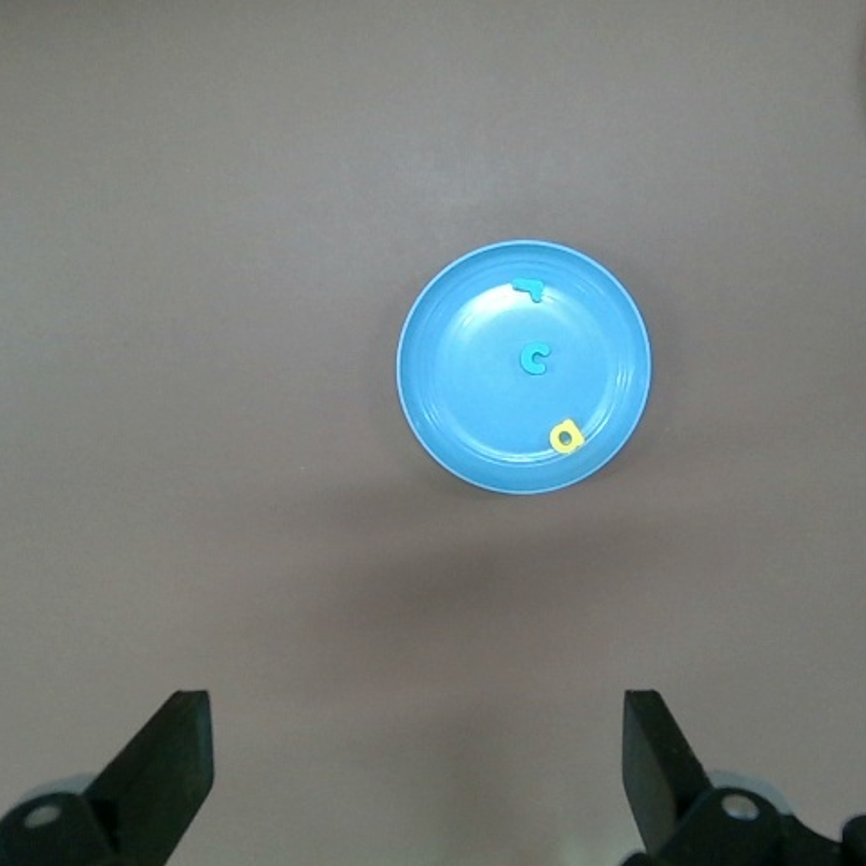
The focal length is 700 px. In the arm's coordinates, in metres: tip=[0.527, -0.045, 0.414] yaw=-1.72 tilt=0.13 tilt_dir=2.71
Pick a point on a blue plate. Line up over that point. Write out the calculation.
Blue plate: pixel (441, 415)
Where the gripper would land: (469, 410)
Error right in the picture: about -0.023 m
Error up in the picture: about -0.003 m
Picture right, in the arm's axes = (cos(yaw), sin(yaw)) = (cos(-1.72), sin(-1.72)) = (-0.149, -0.989)
Picture up, in the arm's axes = (-sin(yaw), cos(yaw)) = (0.989, -0.149)
Move = error right * picture right + error up * picture up = -0.023 * (-0.149, -0.989) + (-0.003) * (0.989, -0.149) = (0.000, 0.023) m
New position = tip + move = (0.527, -0.045) + (0.000, 0.023) = (0.527, -0.022) m
Distance to move = sqrt(0.000^2 + 0.023^2) = 0.023 m
Lined up already (within 0.02 m)? 0.023 >= 0.02, so no
